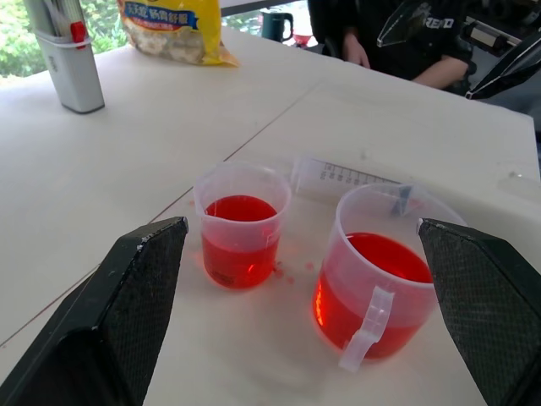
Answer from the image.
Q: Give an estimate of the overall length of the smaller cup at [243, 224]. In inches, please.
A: About 4.2 inches.
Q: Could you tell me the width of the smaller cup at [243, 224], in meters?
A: My estimate is 0.063 meters.
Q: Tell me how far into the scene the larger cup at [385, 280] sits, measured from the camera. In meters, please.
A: The depth is 0.189 meters.
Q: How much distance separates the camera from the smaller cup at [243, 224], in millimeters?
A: 236 millimeters, roughly.
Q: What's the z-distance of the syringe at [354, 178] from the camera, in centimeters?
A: It's roughly 36.5 centimeters from the lens.
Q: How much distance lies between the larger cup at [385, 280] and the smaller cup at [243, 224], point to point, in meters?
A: I get 0.101 meters.
